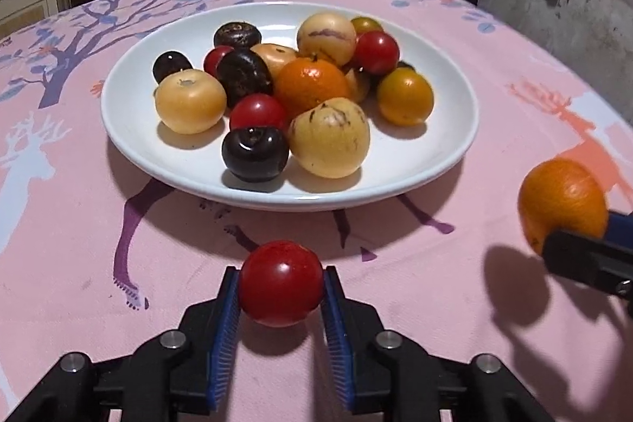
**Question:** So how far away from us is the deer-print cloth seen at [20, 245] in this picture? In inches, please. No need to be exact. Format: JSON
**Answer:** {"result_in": 6}

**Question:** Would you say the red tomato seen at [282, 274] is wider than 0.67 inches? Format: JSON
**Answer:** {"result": true}

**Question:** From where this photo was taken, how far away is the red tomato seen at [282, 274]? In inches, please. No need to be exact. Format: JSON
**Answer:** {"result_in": 4}

